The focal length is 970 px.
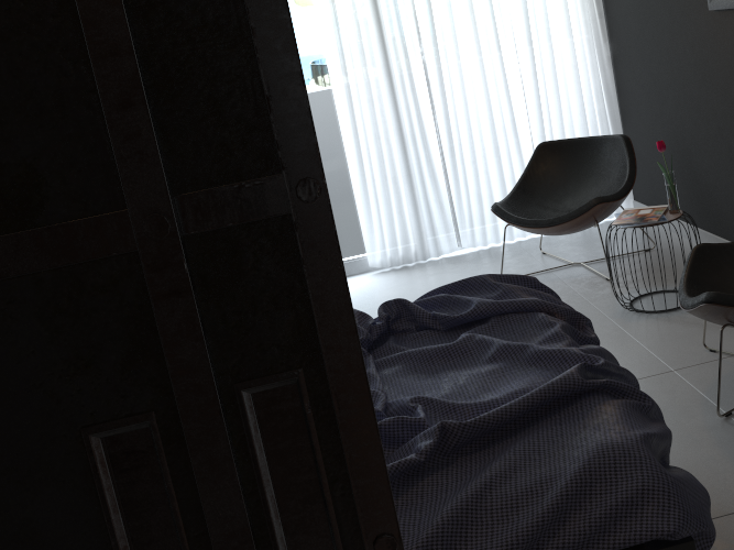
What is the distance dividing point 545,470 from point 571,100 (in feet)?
14.6

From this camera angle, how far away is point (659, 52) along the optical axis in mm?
5412

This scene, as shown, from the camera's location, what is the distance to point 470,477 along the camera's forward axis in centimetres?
234

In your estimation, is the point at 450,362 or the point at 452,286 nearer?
the point at 450,362

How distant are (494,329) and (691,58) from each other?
267 cm

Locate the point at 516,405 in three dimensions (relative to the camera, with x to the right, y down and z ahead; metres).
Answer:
(0.38, 0.33, 2.45)

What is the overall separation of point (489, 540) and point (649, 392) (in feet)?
5.79

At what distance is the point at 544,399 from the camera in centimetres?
247

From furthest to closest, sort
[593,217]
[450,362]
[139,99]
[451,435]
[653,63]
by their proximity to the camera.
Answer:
[653,63], [593,217], [450,362], [451,435], [139,99]

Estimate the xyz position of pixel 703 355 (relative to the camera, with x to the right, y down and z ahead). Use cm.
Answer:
(139, 33, 396)

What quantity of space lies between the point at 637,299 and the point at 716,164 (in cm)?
89

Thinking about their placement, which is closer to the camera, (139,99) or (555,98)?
(139,99)

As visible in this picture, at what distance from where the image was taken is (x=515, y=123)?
6.24 meters

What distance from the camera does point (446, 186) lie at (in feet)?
20.7

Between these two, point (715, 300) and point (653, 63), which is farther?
point (653, 63)

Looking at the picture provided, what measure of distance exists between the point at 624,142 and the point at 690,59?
647mm

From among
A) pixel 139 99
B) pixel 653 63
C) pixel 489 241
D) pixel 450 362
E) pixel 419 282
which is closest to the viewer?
pixel 139 99

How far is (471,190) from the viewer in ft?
20.9

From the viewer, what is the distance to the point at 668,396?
12.0ft

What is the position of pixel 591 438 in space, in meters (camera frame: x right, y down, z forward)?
(0.53, 0.39, 2.31)

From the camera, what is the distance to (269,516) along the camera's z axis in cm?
90

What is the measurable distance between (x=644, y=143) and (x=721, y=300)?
2.95m

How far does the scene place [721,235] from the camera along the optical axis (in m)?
5.18
